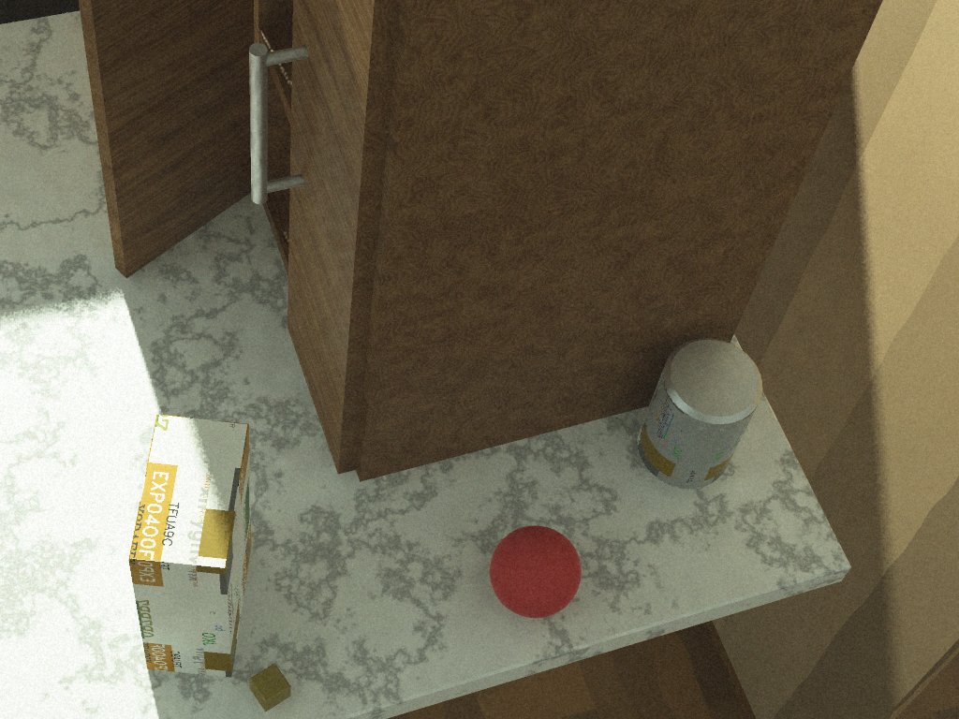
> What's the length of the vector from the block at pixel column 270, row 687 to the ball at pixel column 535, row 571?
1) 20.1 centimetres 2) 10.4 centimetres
1
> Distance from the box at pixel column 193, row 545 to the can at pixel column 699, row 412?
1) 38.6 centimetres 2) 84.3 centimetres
1
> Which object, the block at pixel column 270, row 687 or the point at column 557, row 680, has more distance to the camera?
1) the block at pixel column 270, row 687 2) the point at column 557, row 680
2
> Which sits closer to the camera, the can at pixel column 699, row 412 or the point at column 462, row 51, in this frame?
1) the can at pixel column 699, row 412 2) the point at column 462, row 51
2
